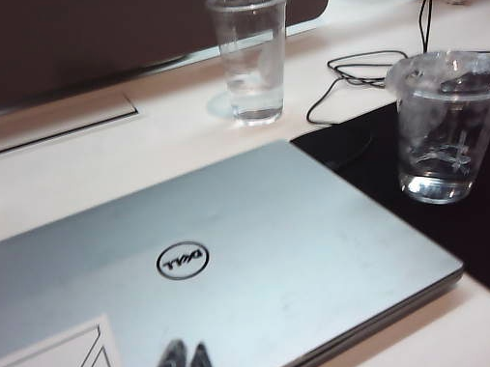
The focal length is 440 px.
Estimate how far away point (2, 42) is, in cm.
61.6
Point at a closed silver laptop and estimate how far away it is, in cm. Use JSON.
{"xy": [233, 241], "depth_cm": 34.3}
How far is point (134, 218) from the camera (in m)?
0.381
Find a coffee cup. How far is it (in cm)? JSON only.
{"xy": [450, 126], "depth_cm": 32.7}
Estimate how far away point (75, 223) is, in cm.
38.6
